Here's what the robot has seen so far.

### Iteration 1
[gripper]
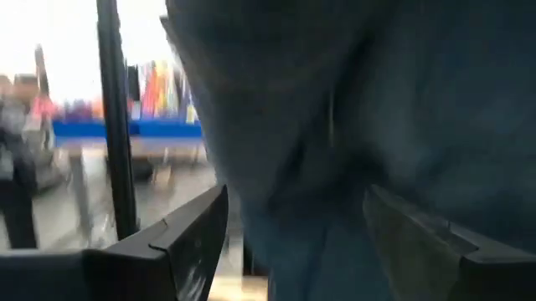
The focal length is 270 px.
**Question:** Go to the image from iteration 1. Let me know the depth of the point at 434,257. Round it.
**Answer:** 7 centimetres

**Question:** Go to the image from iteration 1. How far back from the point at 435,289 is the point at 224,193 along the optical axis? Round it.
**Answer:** 4 centimetres


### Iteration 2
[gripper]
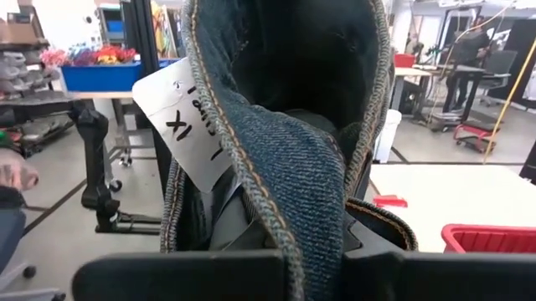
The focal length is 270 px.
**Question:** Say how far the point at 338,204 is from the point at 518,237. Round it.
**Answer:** 85 centimetres


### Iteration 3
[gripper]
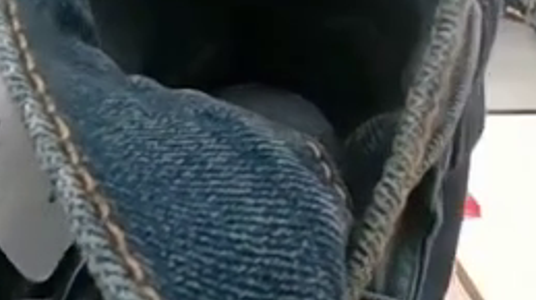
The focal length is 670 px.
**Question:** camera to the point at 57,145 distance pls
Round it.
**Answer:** 8 centimetres

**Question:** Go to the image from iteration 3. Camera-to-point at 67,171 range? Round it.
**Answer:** 8 centimetres


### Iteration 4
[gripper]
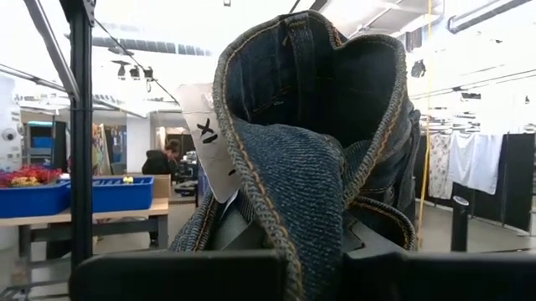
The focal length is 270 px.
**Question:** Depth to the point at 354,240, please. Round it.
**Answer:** 6 centimetres

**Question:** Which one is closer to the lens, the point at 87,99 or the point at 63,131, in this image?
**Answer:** the point at 87,99


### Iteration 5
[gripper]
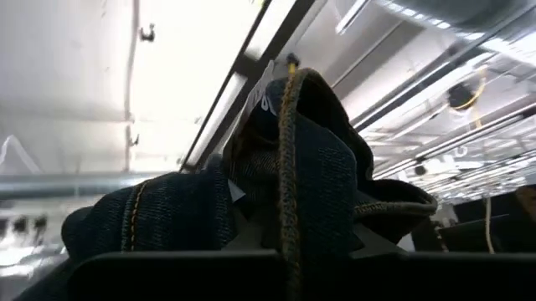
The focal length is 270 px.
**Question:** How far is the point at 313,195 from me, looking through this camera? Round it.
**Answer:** 7 centimetres

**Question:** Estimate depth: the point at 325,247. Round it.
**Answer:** 7 centimetres

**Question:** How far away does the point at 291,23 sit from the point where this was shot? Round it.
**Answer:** 104 centimetres

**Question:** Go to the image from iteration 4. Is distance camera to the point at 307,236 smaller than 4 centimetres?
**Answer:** no

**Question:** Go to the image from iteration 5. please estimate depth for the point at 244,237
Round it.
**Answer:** 6 centimetres

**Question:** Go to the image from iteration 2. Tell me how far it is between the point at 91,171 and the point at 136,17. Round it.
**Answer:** 48 centimetres

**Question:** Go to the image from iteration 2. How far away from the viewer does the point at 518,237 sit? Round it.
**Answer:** 66 centimetres

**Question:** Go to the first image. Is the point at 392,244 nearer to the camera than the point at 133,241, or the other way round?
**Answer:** the point at 133,241

